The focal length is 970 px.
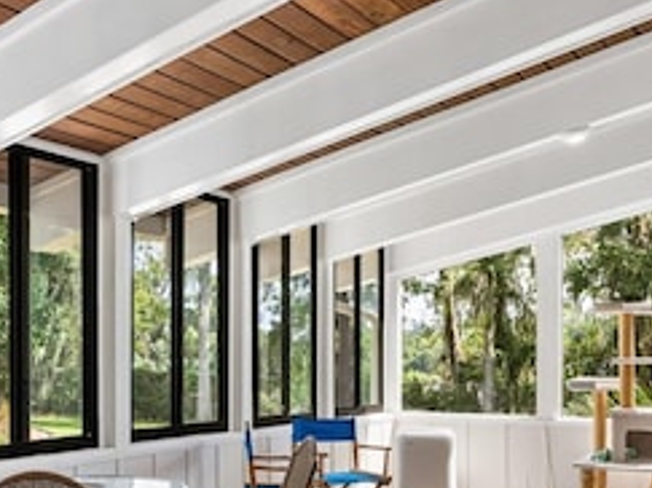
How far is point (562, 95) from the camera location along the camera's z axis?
601 centimetres

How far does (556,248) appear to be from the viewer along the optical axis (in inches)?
368

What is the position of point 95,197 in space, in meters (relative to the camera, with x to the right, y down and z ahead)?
(-1.43, -0.29, 5.97)

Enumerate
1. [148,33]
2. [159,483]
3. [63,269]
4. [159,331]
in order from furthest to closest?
[159,331], [63,269], [159,483], [148,33]

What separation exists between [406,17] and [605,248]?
504cm

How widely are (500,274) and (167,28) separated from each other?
651cm

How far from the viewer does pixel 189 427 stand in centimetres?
683

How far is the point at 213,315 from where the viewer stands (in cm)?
732

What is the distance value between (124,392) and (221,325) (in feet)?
5.18

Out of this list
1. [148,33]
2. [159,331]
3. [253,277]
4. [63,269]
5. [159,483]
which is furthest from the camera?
[253,277]

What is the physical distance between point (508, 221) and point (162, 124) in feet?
15.0

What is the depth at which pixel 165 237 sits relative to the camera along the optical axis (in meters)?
6.82

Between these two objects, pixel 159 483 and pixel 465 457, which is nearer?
pixel 159 483

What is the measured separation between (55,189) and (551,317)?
5.21m

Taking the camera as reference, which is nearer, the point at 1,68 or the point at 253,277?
the point at 1,68

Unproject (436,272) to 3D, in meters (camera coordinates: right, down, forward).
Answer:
(1.06, 0.30, 10.02)

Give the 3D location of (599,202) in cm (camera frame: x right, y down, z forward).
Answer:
(230, -32, 895)

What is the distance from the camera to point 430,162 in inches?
264

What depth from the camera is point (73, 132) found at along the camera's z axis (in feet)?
18.0

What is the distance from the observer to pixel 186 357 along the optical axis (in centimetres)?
693

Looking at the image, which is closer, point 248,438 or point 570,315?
point 248,438

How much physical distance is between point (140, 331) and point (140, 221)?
740mm

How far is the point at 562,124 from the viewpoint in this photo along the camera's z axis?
6.01m
